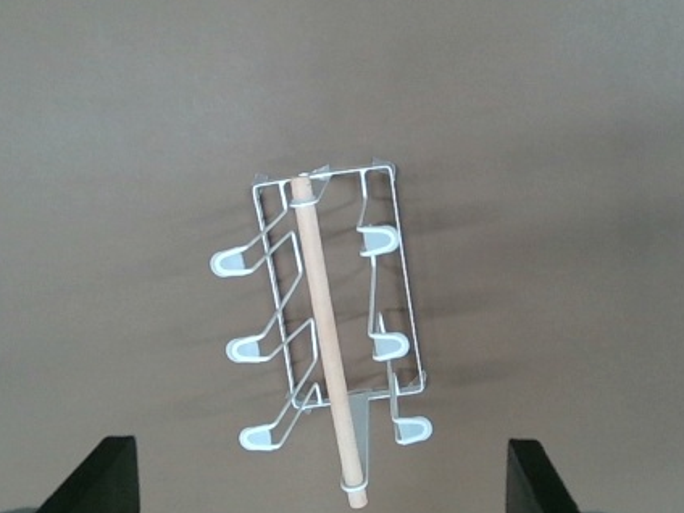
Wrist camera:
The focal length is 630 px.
Do you think the cup holder or pixel (329,57) is closer to the camera?
Answer:
The cup holder is the nearer one.
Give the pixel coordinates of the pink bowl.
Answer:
I can't spot any pink bowl.
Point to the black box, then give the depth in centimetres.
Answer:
I can't answer that: there isn't a black box in the photo.
what's the real distance pixel (110,155) to pixel (286,141)
Answer in centimetres.
Answer:
Approximately 16.9 centimeters.
Camera distance of pixel (544,220) (centimetres)?
Answer:
Maybe 59.1 centimeters.
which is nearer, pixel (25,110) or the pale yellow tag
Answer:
This photo doesn't show any pale yellow tag.
